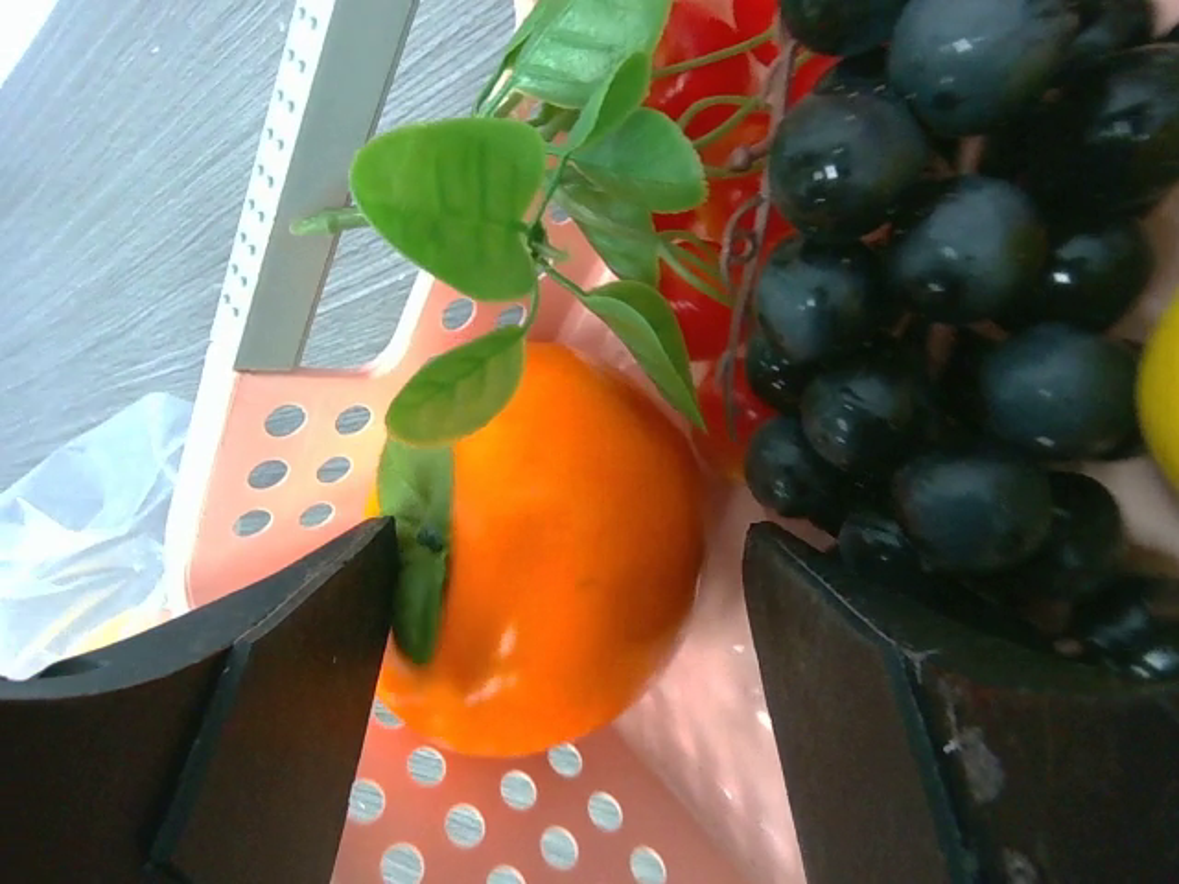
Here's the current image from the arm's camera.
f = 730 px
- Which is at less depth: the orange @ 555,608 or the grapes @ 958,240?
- The grapes
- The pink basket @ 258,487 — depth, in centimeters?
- 15.4 cm
